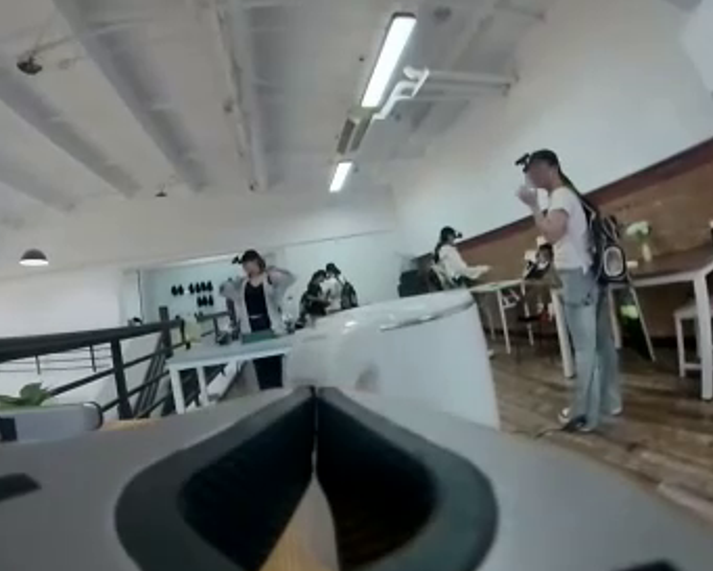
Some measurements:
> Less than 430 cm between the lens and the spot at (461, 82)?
Yes.
